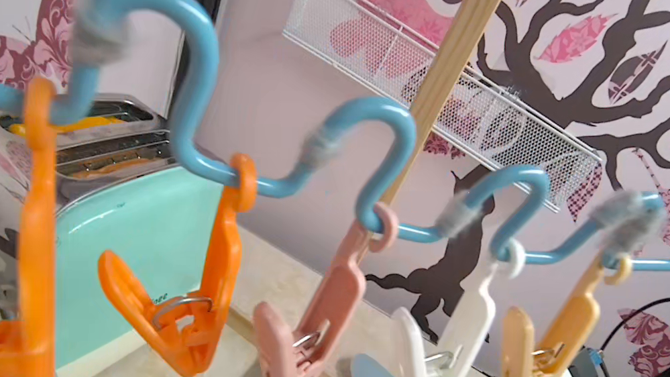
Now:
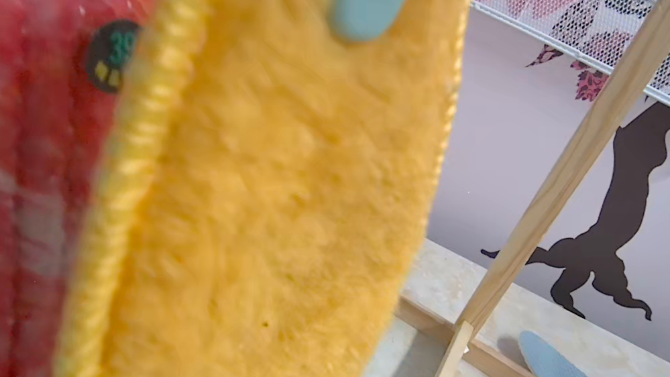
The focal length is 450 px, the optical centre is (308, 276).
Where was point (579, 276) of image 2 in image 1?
[431, 302]
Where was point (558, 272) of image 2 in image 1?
[415, 297]
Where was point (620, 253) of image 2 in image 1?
[463, 284]
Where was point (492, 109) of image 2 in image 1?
[356, 151]
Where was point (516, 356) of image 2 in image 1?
out of view
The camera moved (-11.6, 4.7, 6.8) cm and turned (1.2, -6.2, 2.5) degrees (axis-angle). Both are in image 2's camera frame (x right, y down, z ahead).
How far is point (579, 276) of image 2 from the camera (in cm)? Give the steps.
Match in image 1: (431, 302)
Lens distortion: small
With the camera's turn undone = (431, 302) rotated by (-1.2, 6.2, -2.5) degrees = (487, 306)
Parallax in x = 487 - 579 = -92 px
Pixels from centre = 487 - 308 = 179 px
Depth = (focal length × move right - pixels from centre × move ahead) / parallax = (450 × (-11.6) - 179 × 6.8) / (-92) = (-5220 - 1217.2) / (-92) = -6437.2 / (-92) = 70.0 cm
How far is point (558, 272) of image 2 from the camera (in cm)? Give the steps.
Match in image 1: (415, 297)
Lens distortion: small
With the camera's turn undone = (415, 297) rotated by (-1.2, 6.2, -2.5) degrees = (469, 301)
Parallax in x = 469 - 558 = -89 px
Pixels from centre = 469 - 308 = 161 px
Depth = (focal length × move right - pixels from centre × move ahead) / parallax = (450 × (-11.6) - 161 × 6.8) / (-89) = (-5220 - 1094.8) / (-89) = -6314.8 / (-89) = 71.0 cm
